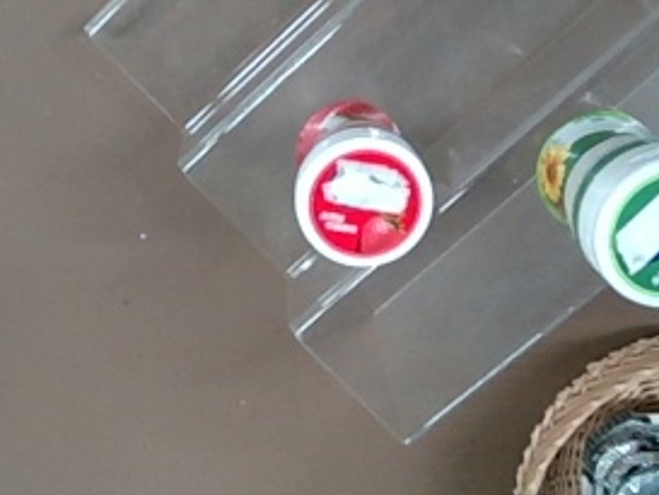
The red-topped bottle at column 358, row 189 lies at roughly 36.9 cm from the camera.
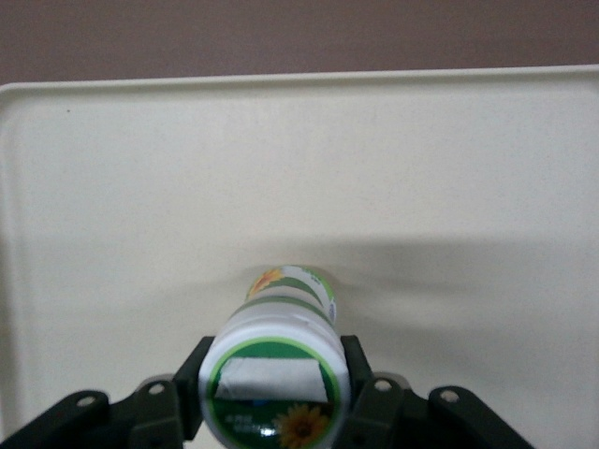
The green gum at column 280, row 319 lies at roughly 12.4 cm from the camera.
